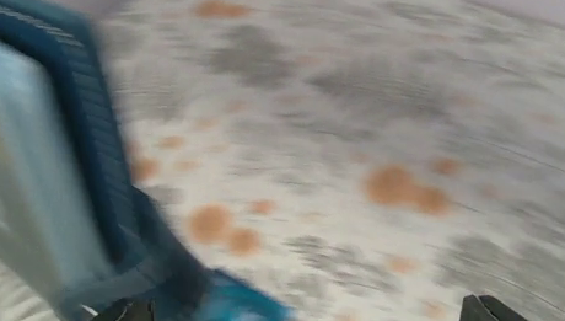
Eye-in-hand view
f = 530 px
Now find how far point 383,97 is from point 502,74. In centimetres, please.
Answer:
Estimated: 12.5cm.
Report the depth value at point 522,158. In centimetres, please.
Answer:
The depth is 47.1cm.
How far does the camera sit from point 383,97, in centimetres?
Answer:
Looks like 54.7cm.
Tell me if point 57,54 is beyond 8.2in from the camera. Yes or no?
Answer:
no
